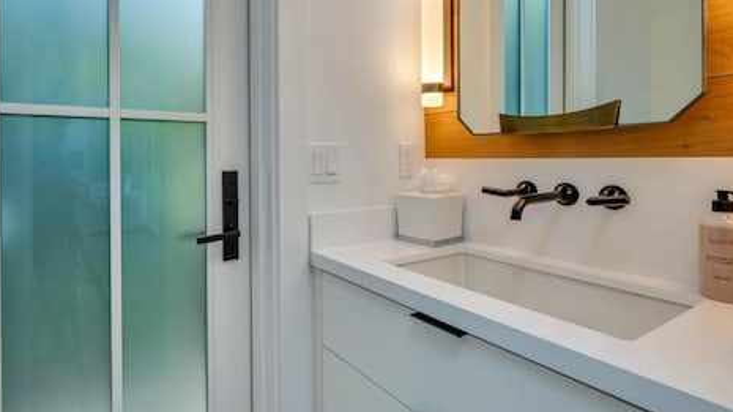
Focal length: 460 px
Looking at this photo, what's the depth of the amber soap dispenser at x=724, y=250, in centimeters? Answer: 78.7cm.
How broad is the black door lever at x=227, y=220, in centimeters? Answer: 10.8cm.
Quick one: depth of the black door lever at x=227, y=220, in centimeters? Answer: 114.9cm.
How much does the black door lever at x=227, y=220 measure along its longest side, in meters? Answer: 0.225m.
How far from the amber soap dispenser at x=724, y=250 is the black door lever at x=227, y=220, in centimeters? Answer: 98.2cm.
